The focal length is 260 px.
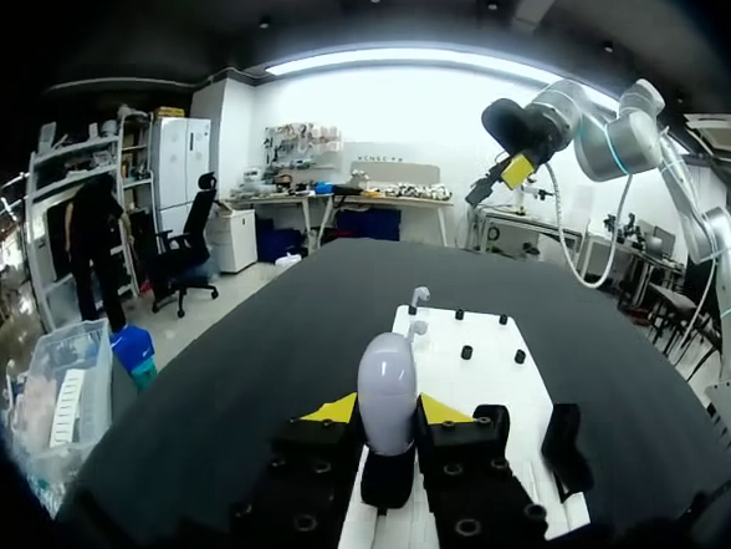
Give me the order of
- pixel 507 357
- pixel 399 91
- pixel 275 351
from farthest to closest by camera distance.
pixel 399 91 → pixel 275 351 → pixel 507 357

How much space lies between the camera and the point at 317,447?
0.205 ft

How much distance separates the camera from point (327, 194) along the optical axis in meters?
2.660

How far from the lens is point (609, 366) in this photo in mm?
206

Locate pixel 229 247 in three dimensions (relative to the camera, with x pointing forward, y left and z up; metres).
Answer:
(2.441, 1.404, 0.302)

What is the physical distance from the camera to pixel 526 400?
0.581ft

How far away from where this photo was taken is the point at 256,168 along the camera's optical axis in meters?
3.267

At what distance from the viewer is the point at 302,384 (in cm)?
22.0

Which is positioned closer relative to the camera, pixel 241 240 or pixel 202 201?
pixel 202 201

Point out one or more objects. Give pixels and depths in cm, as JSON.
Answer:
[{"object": "stand", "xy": [387, 476], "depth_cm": 10.4}, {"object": "earbud case", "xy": [387, 382], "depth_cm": 8.3}]

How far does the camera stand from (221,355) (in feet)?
0.823

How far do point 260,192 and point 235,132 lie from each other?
1116mm

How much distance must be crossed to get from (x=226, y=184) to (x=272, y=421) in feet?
11.982

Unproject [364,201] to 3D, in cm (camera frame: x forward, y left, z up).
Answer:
(260.8, 1.5, 74.8)

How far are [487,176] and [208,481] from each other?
1.552ft

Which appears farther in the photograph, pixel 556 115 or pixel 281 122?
pixel 281 122

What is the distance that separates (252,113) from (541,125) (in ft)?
13.514

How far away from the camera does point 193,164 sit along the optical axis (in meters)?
2.546
